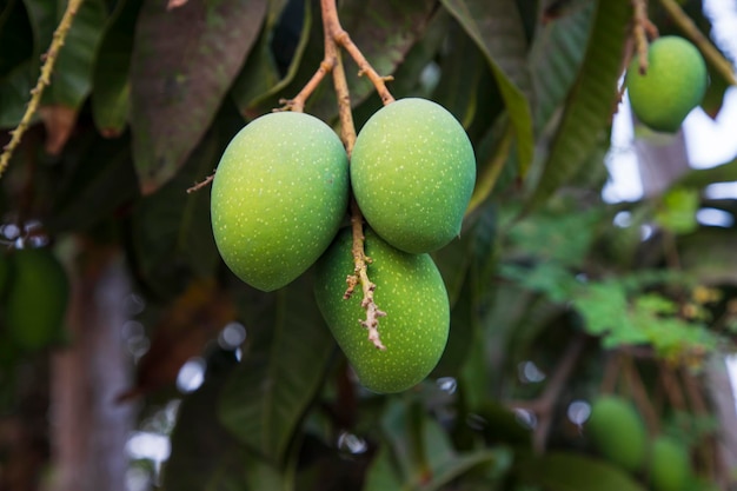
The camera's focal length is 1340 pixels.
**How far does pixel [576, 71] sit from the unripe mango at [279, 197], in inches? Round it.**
17 in

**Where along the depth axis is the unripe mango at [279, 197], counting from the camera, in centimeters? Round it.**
67 cm

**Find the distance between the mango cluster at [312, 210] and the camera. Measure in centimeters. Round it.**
68 cm

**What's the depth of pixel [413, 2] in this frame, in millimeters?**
898 mm

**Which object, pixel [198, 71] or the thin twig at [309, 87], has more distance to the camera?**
pixel [198, 71]

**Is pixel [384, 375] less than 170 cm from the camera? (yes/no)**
yes

